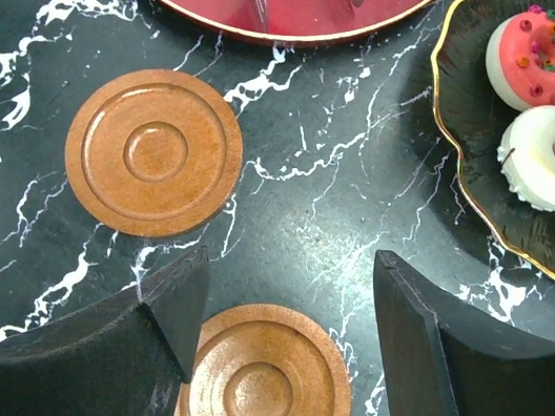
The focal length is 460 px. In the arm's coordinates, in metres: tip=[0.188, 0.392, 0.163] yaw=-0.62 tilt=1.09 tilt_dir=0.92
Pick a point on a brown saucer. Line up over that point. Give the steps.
Brown saucer: at (155, 139)
Where the gripper would land: (282, 283)
Error right in the picture ≈ -0.083 m
Error up in the picture ≈ 0.090 m
Picture right, in the arm's axes = (cos(yaw), sin(yaw)) = (cos(-0.62), sin(-0.62)) = (0.814, -0.581)
Picture up, in the arm's axes = (-sin(yaw), cos(yaw)) = (0.581, 0.814)
Move = error right · picture right + error up · picture up = -0.083 · (0.814, -0.581) + 0.090 · (0.581, 0.814) = (-0.015, 0.121) m
Goal = tip + move = (0.188, 0.392) + (-0.015, 0.121) = (0.173, 0.513) m
Distance to move = √((-0.015)² + 0.121²) = 0.122 m
Already lined up (within 0.02 m)? 0.122 ≥ 0.02, so no
